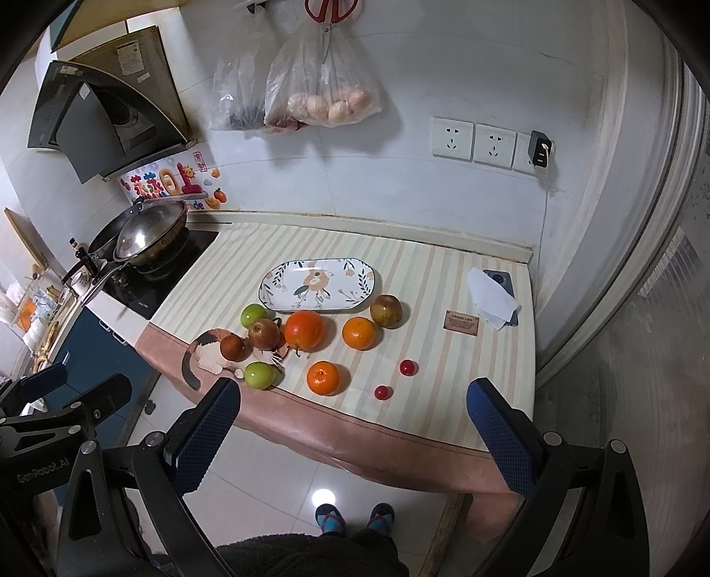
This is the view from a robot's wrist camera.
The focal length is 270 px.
Q1. The empty oval floral plate near 319,285 is how far from the camera? Use a full sentence.
A1. In camera coordinates, the empty oval floral plate near 319,285 has a depth of 64.3 centimeters.

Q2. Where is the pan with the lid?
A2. The pan with the lid is on the black stove at the left.

Q3. What distance separates pixel 334,205 from the camera? Tell me briefly.
A3. Pixel 334,205 lies at roughly 72.7 centimeters from the camera.

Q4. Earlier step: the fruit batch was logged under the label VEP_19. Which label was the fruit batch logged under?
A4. VEP_19

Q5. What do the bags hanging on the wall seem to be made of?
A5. Clear plastic

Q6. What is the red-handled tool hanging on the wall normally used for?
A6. It is a pair of scissors, normally used for cutting things.

Q7. How far off is pixel 155,345 from the empty oval floral plate near 319,285? Use a full sentence.
A7. The Euclidean distance from the empty oval floral plate near 319,285 to pixel 155,345 measures 48.4 centimeters.

